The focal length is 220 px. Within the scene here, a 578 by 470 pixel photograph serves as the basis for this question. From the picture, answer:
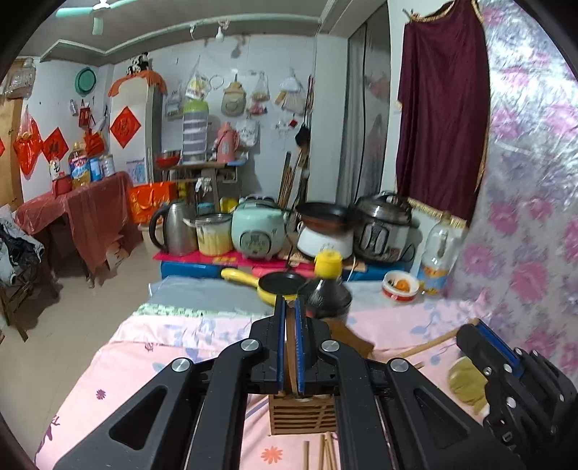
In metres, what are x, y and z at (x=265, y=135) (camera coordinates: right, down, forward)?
(-0.250, -1.128, 2.064)

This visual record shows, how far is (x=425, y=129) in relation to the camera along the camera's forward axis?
733mm

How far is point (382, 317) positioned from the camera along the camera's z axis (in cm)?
53.3

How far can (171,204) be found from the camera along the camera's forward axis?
819 mm

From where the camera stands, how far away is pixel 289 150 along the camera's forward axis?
215.6 cm

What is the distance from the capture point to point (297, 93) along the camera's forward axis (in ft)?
6.069

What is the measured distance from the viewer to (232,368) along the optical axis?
0.066m

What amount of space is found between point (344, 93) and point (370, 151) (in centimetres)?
64.6

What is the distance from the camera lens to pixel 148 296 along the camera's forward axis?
1.269 metres

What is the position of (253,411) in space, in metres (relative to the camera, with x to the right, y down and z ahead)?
(-0.061, 0.277, 0.295)

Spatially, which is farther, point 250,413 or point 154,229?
point 154,229

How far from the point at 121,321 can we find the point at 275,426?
1302 millimetres

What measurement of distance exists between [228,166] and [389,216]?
1.532 m

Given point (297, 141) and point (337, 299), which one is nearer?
point (337, 299)

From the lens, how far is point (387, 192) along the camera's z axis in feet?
2.817

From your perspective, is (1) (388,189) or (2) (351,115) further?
(2) (351,115)

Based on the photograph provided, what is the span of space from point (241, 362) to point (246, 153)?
2.230m
